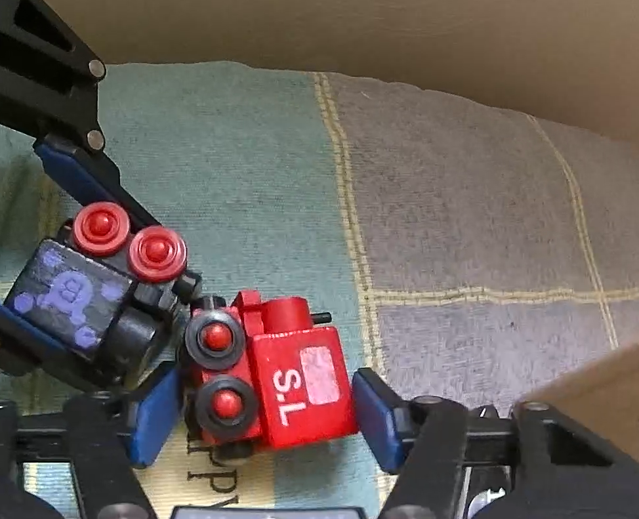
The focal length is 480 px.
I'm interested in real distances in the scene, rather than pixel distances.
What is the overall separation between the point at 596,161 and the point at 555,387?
204 mm

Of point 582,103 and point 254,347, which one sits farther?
point 582,103

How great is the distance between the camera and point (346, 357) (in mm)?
183

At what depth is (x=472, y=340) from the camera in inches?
8.01

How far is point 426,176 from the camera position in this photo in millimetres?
237

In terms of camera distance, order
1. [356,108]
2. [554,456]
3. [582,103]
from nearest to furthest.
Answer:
1. [554,456]
2. [356,108]
3. [582,103]

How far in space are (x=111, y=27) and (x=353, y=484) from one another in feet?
1.007

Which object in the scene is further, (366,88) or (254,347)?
(366,88)

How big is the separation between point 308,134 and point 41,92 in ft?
0.421

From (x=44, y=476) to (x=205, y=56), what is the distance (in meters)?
0.289

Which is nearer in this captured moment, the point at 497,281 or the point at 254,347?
the point at 254,347

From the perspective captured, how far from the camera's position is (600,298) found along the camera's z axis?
24.2 cm

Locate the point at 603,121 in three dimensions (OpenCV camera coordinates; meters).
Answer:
(0.282, -0.134, 0.410)

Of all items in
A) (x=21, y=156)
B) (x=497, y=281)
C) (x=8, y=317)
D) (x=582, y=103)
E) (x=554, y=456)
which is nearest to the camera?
(x=554, y=456)

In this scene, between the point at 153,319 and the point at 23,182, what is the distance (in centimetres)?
8.9

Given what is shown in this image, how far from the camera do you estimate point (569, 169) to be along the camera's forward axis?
0.282 meters

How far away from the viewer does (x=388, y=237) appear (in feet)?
0.706

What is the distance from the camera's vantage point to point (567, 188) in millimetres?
272

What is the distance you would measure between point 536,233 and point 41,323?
0.233 m

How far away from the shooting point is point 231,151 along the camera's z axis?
21.1cm

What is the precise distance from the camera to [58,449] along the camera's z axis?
0.259ft

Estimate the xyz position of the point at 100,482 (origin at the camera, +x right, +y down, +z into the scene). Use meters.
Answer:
(-0.031, 0.033, 0.062)

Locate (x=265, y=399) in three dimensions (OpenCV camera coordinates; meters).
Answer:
(-0.015, 0.040, 0.137)
